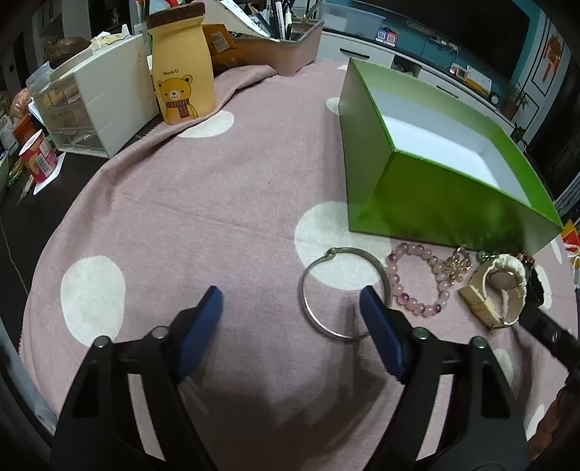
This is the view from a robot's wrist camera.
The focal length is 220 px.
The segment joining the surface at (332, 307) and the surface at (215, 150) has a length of 164 millimeters.
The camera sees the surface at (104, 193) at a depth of 141 millimeters.
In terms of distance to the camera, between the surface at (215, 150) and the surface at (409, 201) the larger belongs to the surface at (215, 150).
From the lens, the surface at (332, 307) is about 127 millimeters away.
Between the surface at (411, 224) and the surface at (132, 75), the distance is 305 millimeters.
